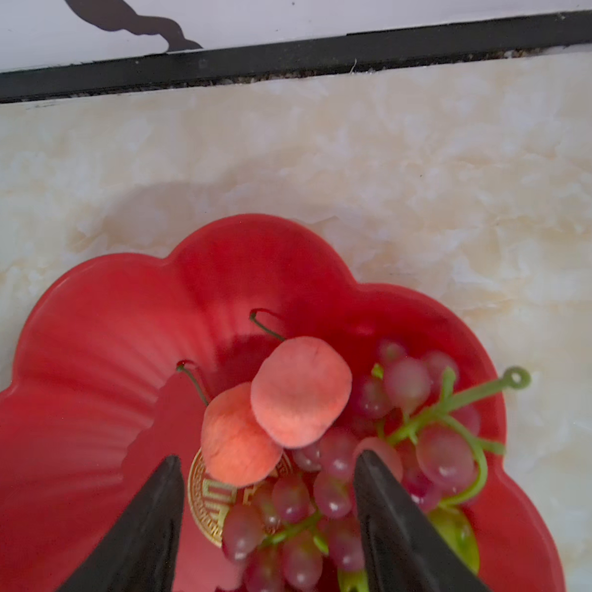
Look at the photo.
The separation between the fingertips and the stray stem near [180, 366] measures 10.6 cm.
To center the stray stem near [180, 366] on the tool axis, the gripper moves 4.8 cm to the left and 3.8 cm down.
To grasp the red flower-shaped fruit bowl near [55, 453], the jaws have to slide left.
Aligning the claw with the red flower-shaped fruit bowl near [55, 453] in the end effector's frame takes 10.9 cm to the left and 6.5 cm down.
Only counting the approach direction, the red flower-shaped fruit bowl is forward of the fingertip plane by 5.6 cm.
